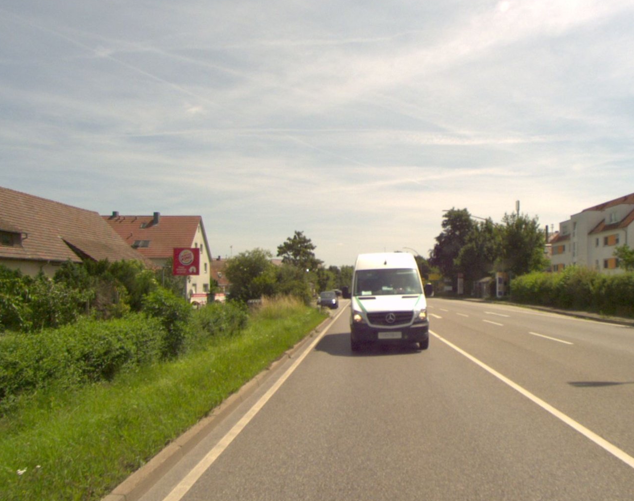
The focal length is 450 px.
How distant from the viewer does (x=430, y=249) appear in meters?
72.7

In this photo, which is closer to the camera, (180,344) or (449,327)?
(180,344)

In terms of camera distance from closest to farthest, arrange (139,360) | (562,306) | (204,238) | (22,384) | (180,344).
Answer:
(22,384), (139,360), (180,344), (562,306), (204,238)

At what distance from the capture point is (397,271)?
1218cm

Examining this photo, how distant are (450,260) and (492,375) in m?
67.2

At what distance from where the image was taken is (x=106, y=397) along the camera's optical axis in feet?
25.9

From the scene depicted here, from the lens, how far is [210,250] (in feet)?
224

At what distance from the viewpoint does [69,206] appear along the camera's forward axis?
4775 cm

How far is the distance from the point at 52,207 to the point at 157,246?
17.4m

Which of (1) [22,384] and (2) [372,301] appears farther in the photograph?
(2) [372,301]

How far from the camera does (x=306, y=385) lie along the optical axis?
781cm

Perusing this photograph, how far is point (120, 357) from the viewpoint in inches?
387

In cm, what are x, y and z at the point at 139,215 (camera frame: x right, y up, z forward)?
(-2324, 450, 6568)

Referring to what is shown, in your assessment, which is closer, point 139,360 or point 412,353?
point 139,360

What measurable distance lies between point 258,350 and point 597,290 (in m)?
18.2

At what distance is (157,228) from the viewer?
63780 mm

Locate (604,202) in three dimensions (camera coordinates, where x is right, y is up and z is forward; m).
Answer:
(42.52, 7.18, 61.67)

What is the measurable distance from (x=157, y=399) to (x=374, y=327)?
5387mm

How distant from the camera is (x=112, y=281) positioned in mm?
29627

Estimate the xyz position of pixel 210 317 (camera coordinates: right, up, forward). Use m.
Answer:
(-3.70, -2.47, 16.83)

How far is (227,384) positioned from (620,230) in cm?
5537

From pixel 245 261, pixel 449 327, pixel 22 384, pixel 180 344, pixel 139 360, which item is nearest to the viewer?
pixel 22 384

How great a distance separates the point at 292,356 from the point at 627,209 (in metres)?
53.6
